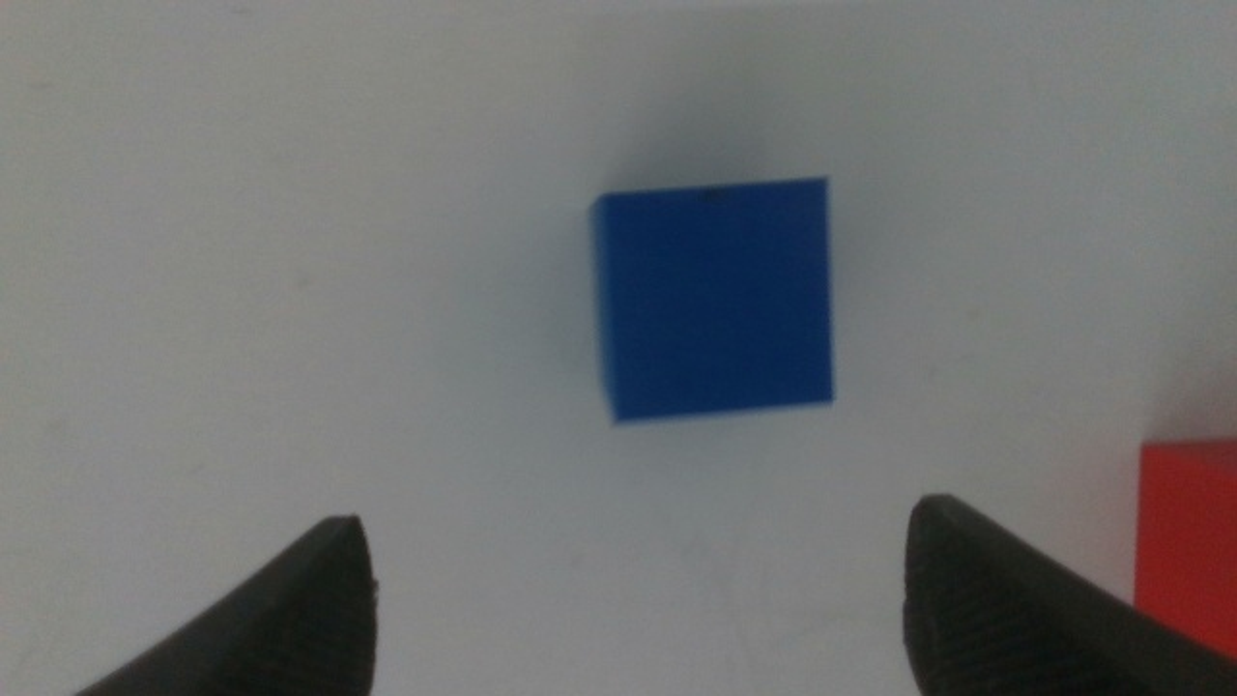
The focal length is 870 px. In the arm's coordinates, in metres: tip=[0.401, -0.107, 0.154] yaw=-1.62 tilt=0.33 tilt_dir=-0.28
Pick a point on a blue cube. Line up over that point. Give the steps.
Blue cube: pixel (714, 296)
Going straight down, the gripper lands at: (604, 428)
Offset right in the picture ~ 0.023 m
Offset up in the picture ~ 0.036 m
Picture right, in the arm's axes = (cos(yaw), sin(yaw)) = (cos(-1.62), sin(-1.62)) = (-0.049, -0.999)
Picture up, in the arm's axes = (-sin(yaw), cos(yaw)) = (0.999, -0.049)
Move = offset right * picture right + offset up * picture up = 0.023 * (-0.049, -0.999) + 0.036 * (0.999, -0.049) = (0.035, -0.025) m
Goal = tip + move = (0.401, -0.107) + (0.035, -0.025) = (0.436, -0.132) m
Length of the move = sqrt(0.035**2 + (-0.025)**2) = 0.043 m
Lined up to begin with (within 0.02 m)? 0.043 >= 0.02, so no
